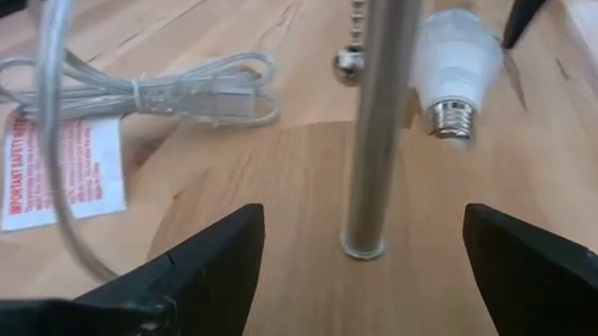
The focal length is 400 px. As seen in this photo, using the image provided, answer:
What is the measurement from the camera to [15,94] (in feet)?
0.616

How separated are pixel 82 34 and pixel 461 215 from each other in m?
0.330

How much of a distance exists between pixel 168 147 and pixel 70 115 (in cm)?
4.7

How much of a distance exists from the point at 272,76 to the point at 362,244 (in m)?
0.179

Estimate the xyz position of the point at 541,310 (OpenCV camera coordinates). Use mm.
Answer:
(46, 27, 72)

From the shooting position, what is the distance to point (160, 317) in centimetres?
5.8

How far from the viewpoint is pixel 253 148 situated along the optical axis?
0.537ft

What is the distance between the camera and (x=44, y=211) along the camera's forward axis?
183 mm

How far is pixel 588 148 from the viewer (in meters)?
0.211

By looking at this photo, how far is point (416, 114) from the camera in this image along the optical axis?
0.214 metres

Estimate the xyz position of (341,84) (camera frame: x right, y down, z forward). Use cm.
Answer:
(3.0, -5.7, 26.9)

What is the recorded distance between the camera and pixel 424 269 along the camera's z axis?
0.117 m

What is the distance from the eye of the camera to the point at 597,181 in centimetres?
19.1

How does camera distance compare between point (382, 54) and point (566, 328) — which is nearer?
point (566, 328)

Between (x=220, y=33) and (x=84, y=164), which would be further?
(x=220, y=33)

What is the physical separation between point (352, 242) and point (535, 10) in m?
0.181
